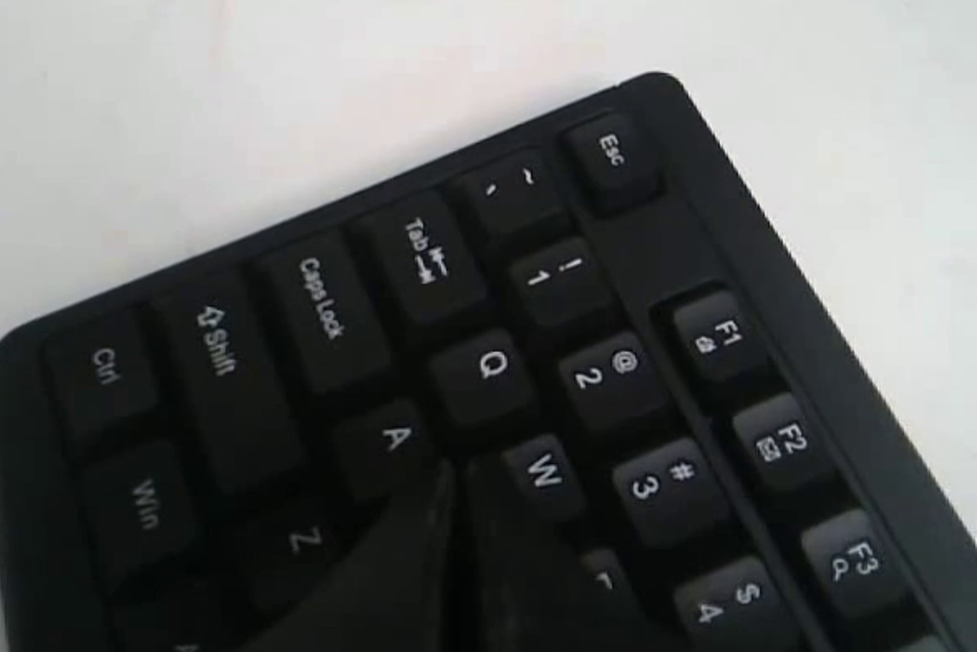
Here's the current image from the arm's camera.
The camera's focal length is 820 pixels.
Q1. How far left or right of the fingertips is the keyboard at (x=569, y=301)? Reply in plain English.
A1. For the fingers to line up with the keyboard at (x=569, y=301), the hand should shift 2.0cm right.

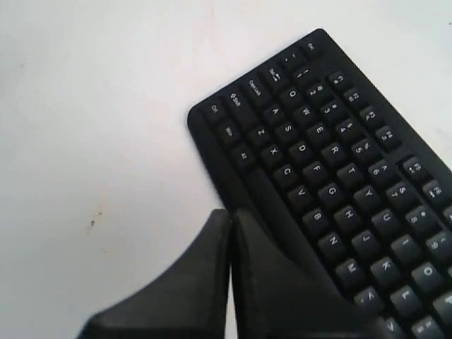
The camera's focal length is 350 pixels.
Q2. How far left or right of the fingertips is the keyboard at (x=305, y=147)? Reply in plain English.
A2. For the fingers to line up with the keyboard at (x=305, y=147), the hand should shift 6.0cm right.

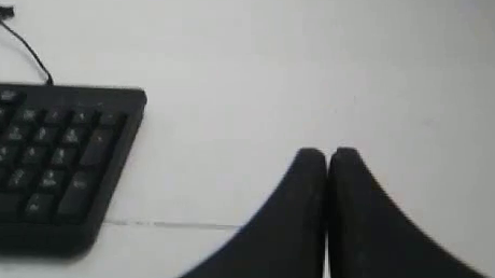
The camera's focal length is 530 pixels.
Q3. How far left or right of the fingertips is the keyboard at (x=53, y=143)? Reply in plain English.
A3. For the fingers to line up with the keyboard at (x=53, y=143), the hand should shift 18.4cm left.

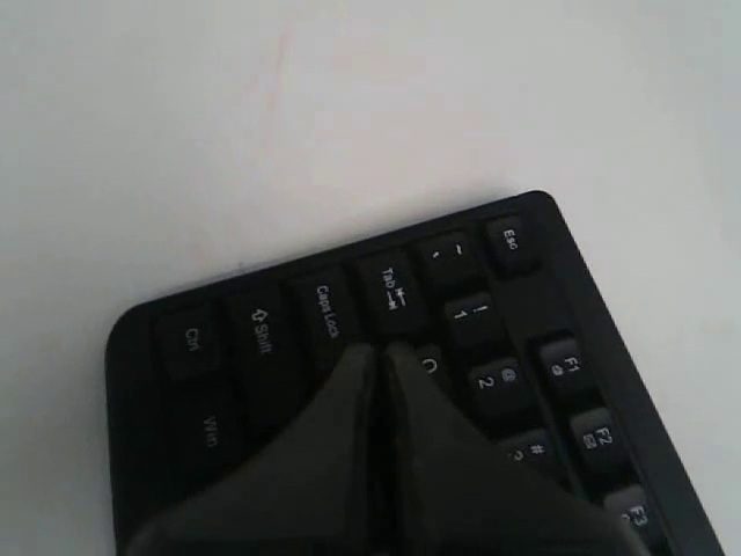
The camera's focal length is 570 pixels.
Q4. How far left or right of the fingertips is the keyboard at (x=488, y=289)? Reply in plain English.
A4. For the fingers to line up with the keyboard at (x=488, y=289), the hand should shift 3.3cm right.

